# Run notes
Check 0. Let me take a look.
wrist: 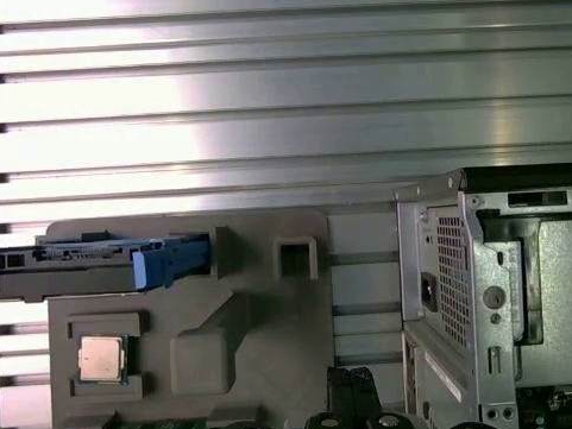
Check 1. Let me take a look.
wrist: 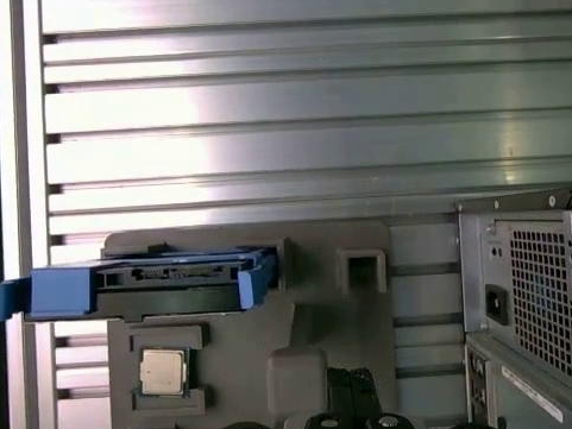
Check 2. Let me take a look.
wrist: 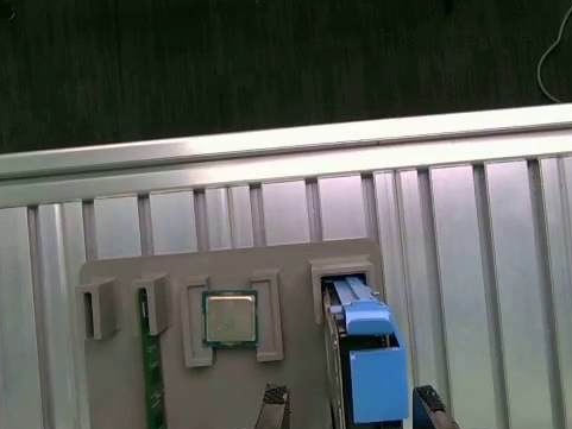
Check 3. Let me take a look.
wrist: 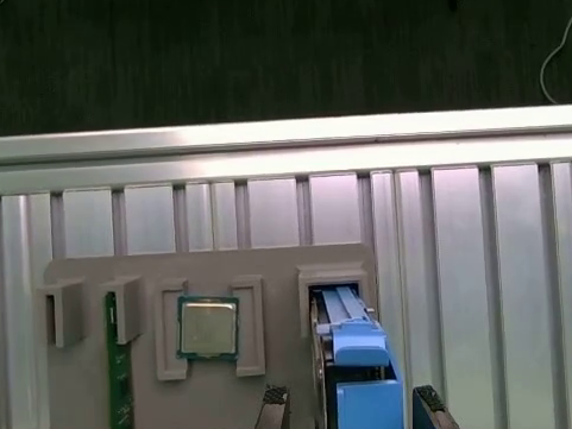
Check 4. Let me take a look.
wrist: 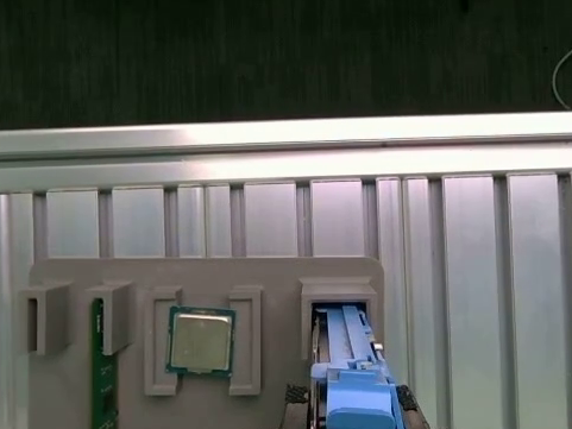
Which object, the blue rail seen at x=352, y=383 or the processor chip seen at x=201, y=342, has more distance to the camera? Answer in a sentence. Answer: Between the blue rail seen at x=352, y=383 and the processor chip seen at x=201, y=342, the one lying at greater depth is the processor chip.
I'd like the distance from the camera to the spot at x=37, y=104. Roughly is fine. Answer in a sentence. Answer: The estimated depth of the spot at x=37, y=104 from the camera is 114 cm.
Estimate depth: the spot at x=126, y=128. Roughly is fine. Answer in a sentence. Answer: The spot at x=126, y=128 has a depth from the camera of 29 cm.
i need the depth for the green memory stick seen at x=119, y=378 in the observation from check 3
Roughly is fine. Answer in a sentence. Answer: The green memory stick seen at x=119, y=378 in the observation from check 3 lies at roughly 28 cm from the camera.
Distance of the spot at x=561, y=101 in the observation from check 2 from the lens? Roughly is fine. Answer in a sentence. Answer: Along the camera's viewing axis, the spot at x=561, y=101 in the observation from check 2 is 111 cm out.
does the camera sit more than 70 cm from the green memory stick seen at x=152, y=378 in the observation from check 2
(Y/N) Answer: N
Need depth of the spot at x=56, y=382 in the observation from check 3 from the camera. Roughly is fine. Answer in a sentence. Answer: The distance between the lens and the spot at x=56, y=382 in the observation from check 3 is 30 cm.
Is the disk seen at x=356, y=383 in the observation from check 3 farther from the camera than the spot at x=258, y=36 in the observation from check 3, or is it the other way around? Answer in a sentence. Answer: Between the spot at x=258, y=36 in the observation from check 3 and the disk seen at x=356, y=383 in the observation from check 3, the one that lies farther from the camera is the spot at x=258, y=36 in the observation from check 3.
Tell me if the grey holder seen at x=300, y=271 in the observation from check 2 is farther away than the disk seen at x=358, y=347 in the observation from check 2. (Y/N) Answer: Y
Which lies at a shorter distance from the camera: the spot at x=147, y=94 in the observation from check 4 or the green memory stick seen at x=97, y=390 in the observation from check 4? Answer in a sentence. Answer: Of the spot at x=147, y=94 in the observation from check 4 and the green memory stick seen at x=97, y=390 in the observation from check 4, the lower depth value goes to the green memory stick seen at x=97, y=390 in the observation from check 4.
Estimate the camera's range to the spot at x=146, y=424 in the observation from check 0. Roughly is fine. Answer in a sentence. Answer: The depth of the spot at x=146, y=424 in the observation from check 0 is 36 cm.
